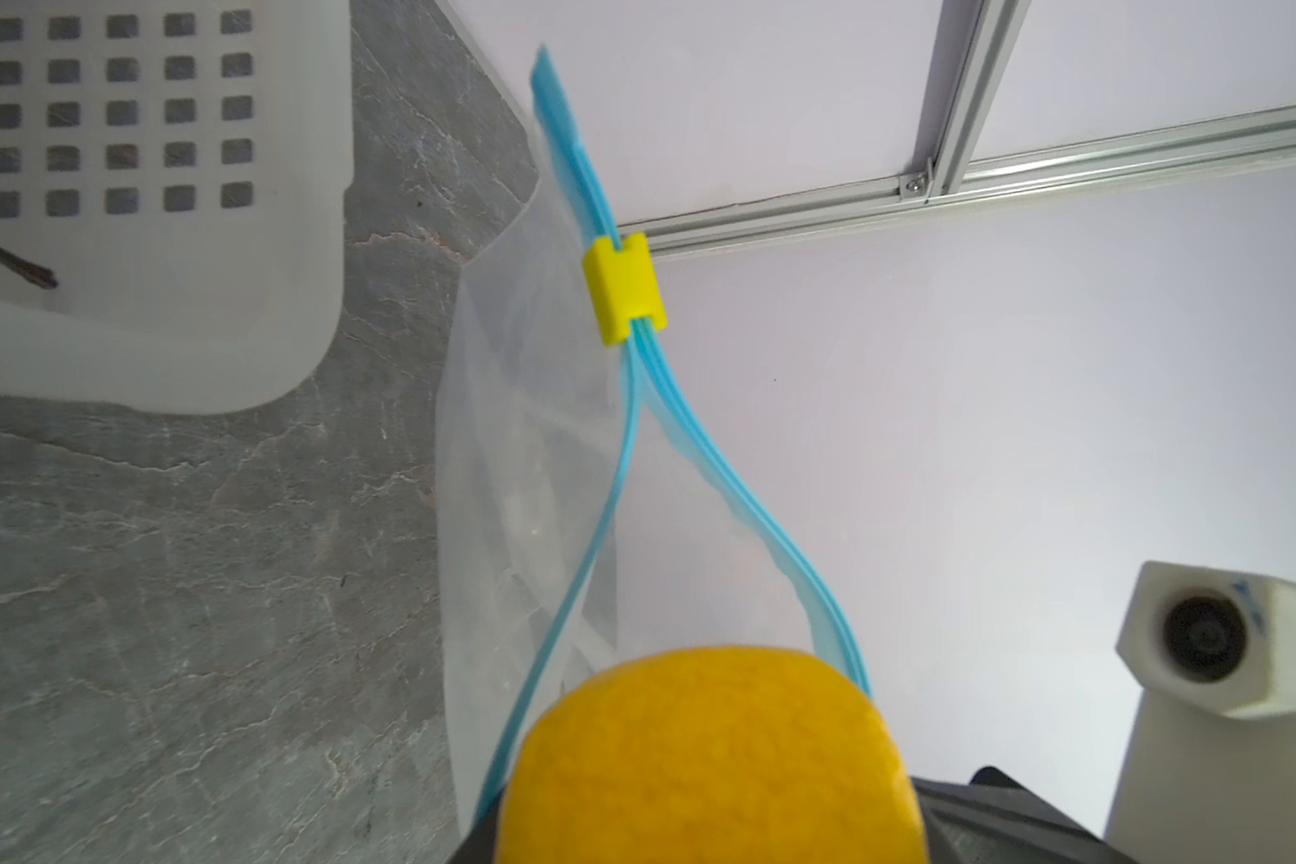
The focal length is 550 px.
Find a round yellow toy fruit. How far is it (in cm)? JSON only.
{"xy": [712, 842], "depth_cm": 6.0}
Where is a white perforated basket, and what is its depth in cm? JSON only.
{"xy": [157, 124], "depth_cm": 13.4}
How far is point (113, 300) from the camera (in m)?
0.13
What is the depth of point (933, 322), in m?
0.63
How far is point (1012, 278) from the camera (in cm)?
61.9
